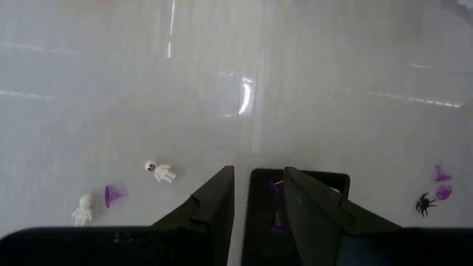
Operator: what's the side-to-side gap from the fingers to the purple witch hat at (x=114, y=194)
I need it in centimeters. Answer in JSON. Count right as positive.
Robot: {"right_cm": -15.1}
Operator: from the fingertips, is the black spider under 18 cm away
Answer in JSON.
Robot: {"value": false}
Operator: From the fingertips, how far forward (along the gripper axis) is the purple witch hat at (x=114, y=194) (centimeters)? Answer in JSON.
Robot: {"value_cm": 13.1}
